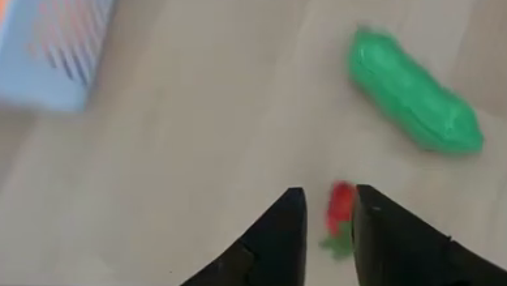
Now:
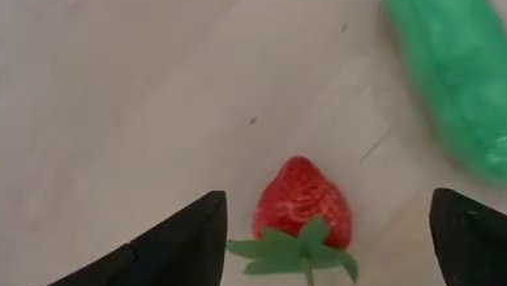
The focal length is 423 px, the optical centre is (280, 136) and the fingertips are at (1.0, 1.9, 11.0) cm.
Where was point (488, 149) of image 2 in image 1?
[441, 135]
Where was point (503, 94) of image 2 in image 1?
[436, 102]
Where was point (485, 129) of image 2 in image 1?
[434, 124]
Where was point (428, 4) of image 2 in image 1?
[377, 71]
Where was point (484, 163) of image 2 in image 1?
[443, 143]
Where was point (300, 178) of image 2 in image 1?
[342, 193]
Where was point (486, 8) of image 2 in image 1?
[408, 61]
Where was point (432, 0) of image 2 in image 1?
[378, 68]
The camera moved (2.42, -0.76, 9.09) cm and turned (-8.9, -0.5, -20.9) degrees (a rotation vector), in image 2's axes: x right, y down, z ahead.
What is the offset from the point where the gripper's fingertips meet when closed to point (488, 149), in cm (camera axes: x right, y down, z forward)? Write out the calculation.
In image 1: (441, 135)
Lens distortion: small
Corrected for the turn = (441, 135) rotated by (8.9, 0.5, 20.9) degrees = (447, 129)
Disparity in x = 447 - 488 = -41 px
Pixels from centre = 447 - 280 = 167 px
Depth = (focal length * move right - pixels from centre * move ahead) / disparity = (423 * 2.42 - 167 * 9.09) / (-41) = (1023.66 - 1518.03) / (-41) = -494.37 / (-41) = 12.1 cm
Right of the camera = (x - centre x) * depth / focal length = (488 - 280) * 12.1 / 423 = 5.9 cm
Down from the camera = (y - centre y) * depth / focal length = (149 - 136) * 12.1 / 423 = 0.4 cm
From the fingertips = (right, down, depth) - fingertips = (5.9, 0.4, 12.1) - (1.0, 1.9, 11.0) = (4.9, -1.5, 1.1) cm
Between the fingers? no
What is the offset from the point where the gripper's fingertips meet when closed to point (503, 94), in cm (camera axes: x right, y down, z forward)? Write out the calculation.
In image 1: (436, 102)
Lens distortion: small
Corrected for the turn = (436, 102) rotated by (8.9, 0.5, 20.9) degrees = (456, 96)
Disparity in x = 456 - 503 = -47 px
Pixels from centre = 456 - 280 = 176 px
Depth = (focal length * move right - pixels from centre * move ahead) / disparity = (423 * 2.42 - 176 * 9.09) / (-47) = (1023.66 - 1599.84) / (-47) = -576.18 / (-47) = 12.3 cm
Right of the camera = (x - centre x) * depth / focal length = (503 - 280) * 12.3 / 423 = 6.5 cm
Down from the camera = (y - centre y) * depth / focal length = (94 - 136) * 12.3 / 423 = -1.2 cm
From the fingertips = (right, down, depth) - fingertips = (6.5, -1.2, 12.3) - (1.0, 1.9, 11.0) = (5.5, -3.1, 1.3) cm
Between the fingers? no
